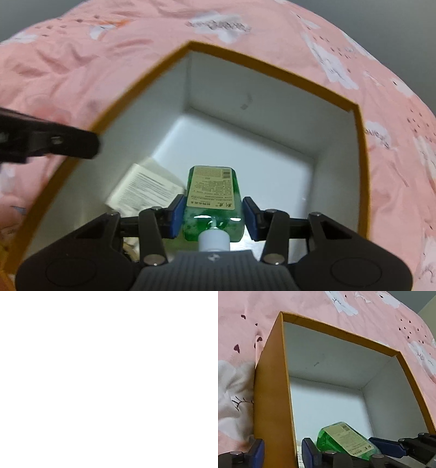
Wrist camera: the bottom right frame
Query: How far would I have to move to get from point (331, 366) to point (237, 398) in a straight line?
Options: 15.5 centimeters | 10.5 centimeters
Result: 15.5 centimeters
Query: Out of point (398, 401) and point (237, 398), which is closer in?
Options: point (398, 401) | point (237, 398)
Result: point (237, 398)
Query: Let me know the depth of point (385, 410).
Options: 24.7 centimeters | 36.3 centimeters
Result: 36.3 centimeters
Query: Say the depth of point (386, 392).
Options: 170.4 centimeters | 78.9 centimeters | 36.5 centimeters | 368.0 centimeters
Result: 36.5 centimeters
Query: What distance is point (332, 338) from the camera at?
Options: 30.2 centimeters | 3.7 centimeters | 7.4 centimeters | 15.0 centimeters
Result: 30.2 centimeters
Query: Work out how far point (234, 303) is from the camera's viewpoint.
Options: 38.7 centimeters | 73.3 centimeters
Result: 38.7 centimeters
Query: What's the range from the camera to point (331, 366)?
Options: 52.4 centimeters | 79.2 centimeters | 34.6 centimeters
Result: 34.6 centimeters
